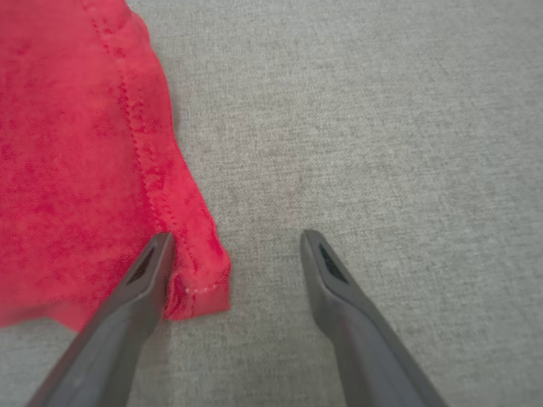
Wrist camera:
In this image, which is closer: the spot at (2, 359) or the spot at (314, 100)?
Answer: the spot at (2, 359)
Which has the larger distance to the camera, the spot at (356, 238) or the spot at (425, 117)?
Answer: the spot at (425, 117)
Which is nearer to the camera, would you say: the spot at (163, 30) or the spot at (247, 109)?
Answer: the spot at (247, 109)
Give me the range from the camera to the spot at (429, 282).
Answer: approx. 0.092 m
